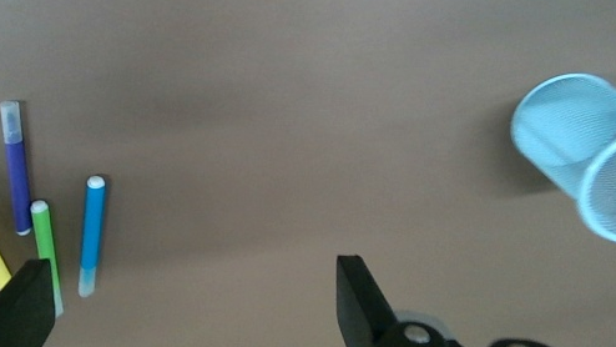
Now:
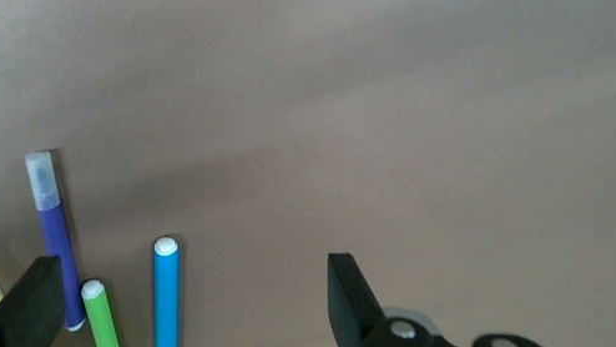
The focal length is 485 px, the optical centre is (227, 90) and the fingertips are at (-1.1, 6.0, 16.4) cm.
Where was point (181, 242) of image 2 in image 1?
[109, 180]
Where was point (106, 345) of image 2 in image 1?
[45, 248]
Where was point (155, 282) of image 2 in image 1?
[85, 207]
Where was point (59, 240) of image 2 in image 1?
[18, 167]
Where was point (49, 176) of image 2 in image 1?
[16, 120]
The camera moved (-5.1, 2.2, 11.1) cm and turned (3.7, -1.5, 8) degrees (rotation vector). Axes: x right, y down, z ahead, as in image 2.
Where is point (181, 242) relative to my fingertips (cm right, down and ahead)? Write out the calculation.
In image 1: (109, 180)
Lens distortion: small
Without the rotation = (109, 180) rotated by (-3.7, 1.5, -8) degrees = (137, 227)
Shift in x = 137 - 181 = -44 px
Pixels from centre = 137 - 227 = -90 px
Depth = (focal length * move right - pixels from centre * move ahead) / shift = (485 * (-5.1) - (-90) * 11.1) / (-44) = (-2473.5 - (-999)) / (-44) = -1474.5 / (-44) = 33.5 cm
Right of the camera = (x - centre x) * depth / focal length = (181 - 227) * 33.5 / 485 = -3.2 cm
Down from the camera = (y - centre y) * depth / focal length = (242 - 90) * 33.5 / 485 = 10.5 cm
Offset = (right, down, depth) - fingertips = (-3.2, 10.5, 33.5) - (-1.1, 6.0, 16.4) = (-2.1, 4.5, 17.1) cm
Between the fingers? no
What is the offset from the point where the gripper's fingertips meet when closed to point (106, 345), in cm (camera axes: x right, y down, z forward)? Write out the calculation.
In image 1: (45, 248)
Lens distortion: small
Without the rotation = (45, 248) rotated by (-3.7, 1.5, -8) degrees = (81, 305)
Shift in y = 305 - 345 = -40 px
Pixels from centre = 305 - 90 = 215 px
Depth = (focal length * move down - pixels from centre * move ahead) / shift = (485 * 2.2 - 215 * 11.1) / (-40) = (1067 - 2386.5) / (-40) = -1319.5 / (-40) = 33.0 cm
Right of the camera: about -8.3 cm
Down from the camera: about 17.5 cm
Offset = (right, down, depth) - fingertips = (-8.3, 17.5, 33.0) - (-1.1, 6.0, 16.4) = (-7.2, 11.5, 16.6) cm
Between the fingers? no
